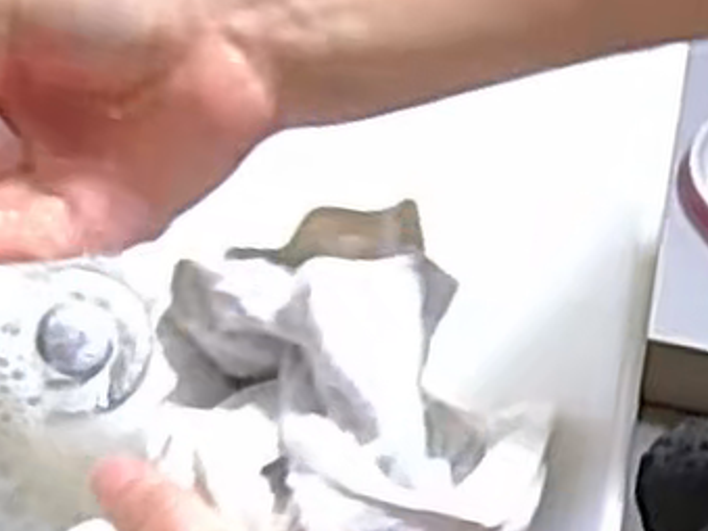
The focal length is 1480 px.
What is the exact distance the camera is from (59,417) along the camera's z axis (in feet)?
1.837

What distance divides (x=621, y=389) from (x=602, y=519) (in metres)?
0.041

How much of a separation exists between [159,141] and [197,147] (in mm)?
11

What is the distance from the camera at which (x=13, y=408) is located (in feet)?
1.823

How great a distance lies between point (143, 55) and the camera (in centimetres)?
39.5

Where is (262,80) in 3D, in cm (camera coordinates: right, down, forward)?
(-2.4, -4.8, 38.9)

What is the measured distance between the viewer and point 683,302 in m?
1.224

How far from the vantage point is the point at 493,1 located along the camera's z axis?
368 mm

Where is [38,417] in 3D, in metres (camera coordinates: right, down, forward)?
(-0.121, 0.058, 0.557)

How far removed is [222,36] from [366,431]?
111 mm

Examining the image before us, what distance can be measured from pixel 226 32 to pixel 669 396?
3.281 feet

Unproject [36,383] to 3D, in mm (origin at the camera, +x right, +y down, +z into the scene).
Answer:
(-122, 45, 560)

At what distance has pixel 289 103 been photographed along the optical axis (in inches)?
15.50

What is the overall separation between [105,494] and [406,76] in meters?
0.138

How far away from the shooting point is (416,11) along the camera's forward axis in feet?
1.227

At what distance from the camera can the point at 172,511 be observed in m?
0.389

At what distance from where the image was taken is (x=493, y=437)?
473 mm

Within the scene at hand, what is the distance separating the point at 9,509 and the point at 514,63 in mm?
274
